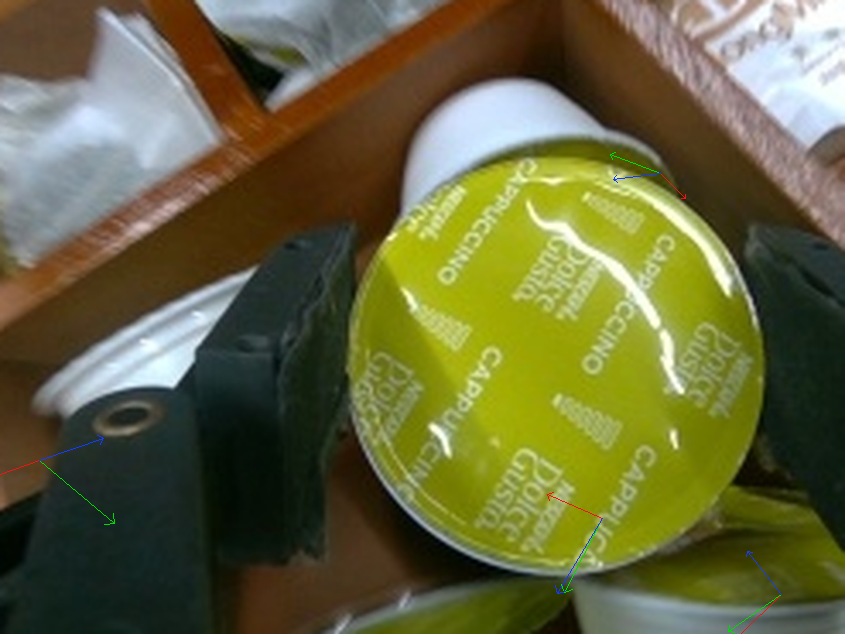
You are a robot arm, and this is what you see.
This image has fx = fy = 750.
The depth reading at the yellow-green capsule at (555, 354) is 8.6 cm.
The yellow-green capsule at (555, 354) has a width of 5.3 cm.
